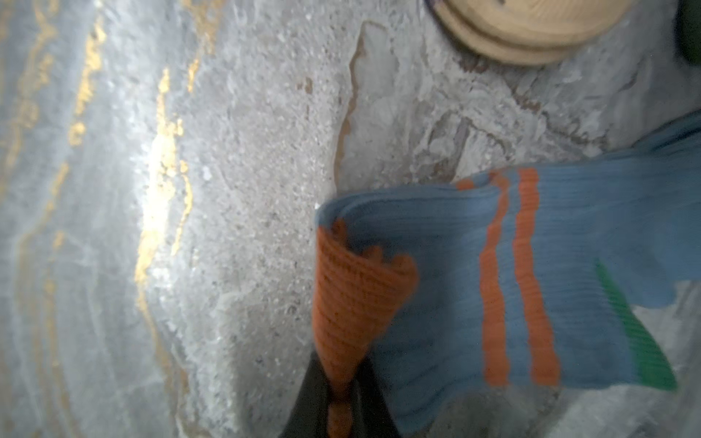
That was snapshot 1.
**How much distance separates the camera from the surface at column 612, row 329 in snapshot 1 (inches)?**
4.2

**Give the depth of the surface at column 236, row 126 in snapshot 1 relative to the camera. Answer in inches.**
3.0

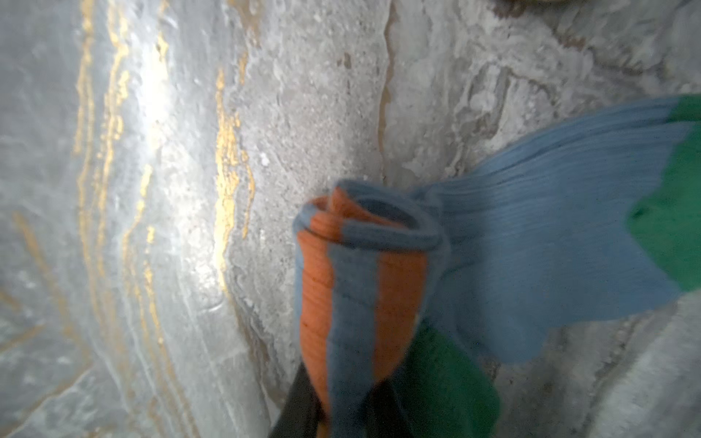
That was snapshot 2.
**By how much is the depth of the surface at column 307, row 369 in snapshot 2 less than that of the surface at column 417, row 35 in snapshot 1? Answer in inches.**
0.9

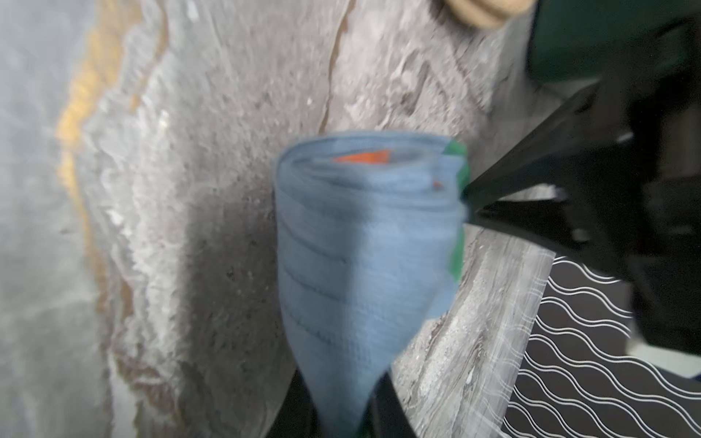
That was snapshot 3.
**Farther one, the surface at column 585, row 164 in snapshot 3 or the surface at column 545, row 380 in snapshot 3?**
surface at column 545, row 380 in snapshot 3

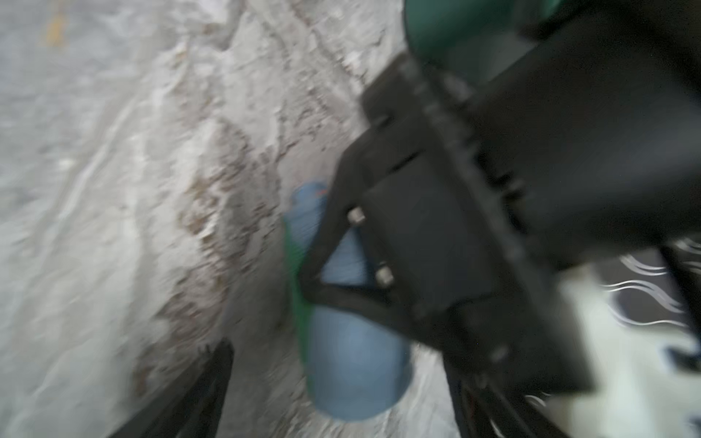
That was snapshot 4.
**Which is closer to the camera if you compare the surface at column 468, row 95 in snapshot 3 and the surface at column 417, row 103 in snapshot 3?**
surface at column 417, row 103 in snapshot 3

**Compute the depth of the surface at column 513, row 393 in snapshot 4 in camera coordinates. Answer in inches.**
2.5

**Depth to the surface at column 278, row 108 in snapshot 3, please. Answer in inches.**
3.0

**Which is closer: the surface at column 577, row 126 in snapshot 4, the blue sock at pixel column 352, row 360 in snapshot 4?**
surface at column 577, row 126 in snapshot 4

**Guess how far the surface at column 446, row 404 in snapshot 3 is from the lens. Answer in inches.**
10.0

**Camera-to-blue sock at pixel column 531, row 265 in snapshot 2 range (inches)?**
4.4

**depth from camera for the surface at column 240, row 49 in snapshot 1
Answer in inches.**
2.9

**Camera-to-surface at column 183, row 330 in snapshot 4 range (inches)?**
4.5

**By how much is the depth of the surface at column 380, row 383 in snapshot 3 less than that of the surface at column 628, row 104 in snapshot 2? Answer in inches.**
1.8

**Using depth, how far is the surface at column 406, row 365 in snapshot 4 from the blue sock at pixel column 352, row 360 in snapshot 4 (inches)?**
1.1

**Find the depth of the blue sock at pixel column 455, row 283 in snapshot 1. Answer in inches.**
4.1

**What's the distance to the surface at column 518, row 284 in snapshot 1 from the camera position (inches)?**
4.2

